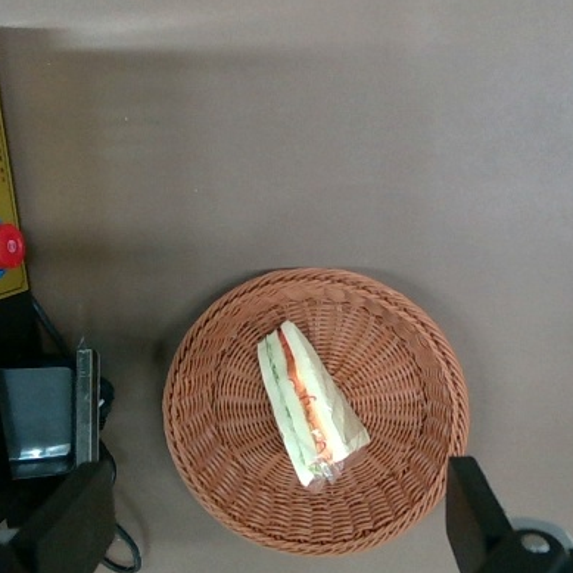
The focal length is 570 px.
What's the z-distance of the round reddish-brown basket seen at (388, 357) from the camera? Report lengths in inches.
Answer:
22.7 inches
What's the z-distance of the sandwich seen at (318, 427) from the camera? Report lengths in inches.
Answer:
19.2 inches
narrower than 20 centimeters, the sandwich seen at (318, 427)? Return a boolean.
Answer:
True
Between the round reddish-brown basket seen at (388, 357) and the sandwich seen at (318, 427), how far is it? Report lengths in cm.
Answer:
11.8 centimeters
